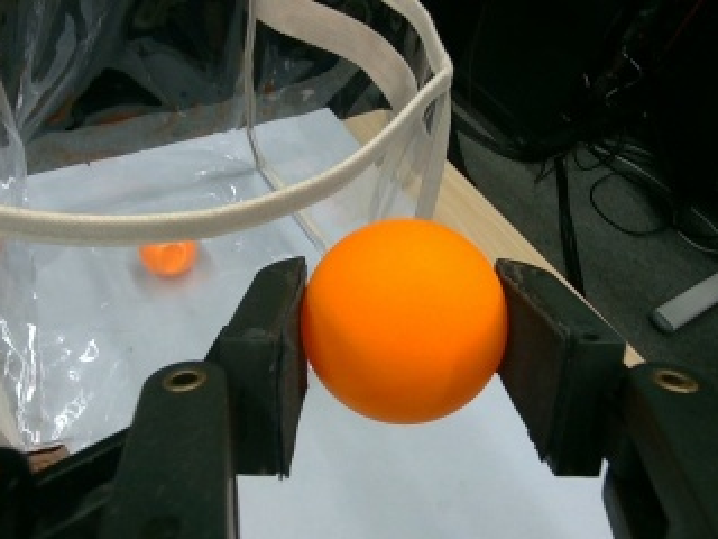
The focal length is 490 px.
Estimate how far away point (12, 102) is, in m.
0.275
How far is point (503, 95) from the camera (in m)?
1.517
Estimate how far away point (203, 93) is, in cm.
39.0
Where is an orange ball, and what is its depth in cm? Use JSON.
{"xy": [167, 259], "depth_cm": 34.7}
